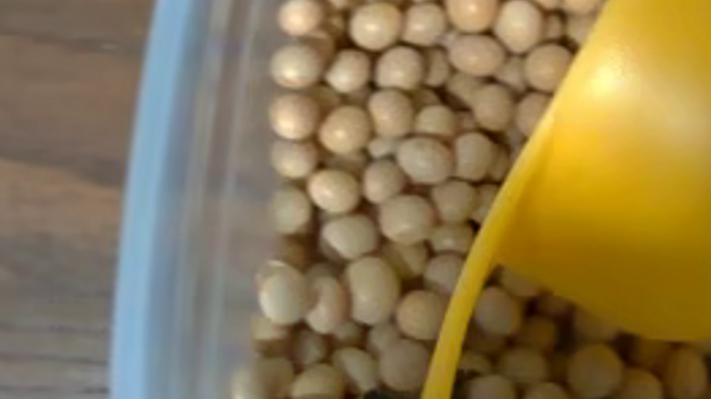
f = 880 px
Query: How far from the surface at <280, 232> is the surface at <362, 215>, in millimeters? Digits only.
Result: 11
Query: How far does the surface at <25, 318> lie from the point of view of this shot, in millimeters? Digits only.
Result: 175
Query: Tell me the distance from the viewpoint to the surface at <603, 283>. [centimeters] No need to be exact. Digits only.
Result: 10
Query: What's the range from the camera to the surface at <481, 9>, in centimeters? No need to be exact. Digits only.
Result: 11
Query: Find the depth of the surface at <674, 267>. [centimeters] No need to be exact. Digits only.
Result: 9
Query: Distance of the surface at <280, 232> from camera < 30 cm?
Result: yep
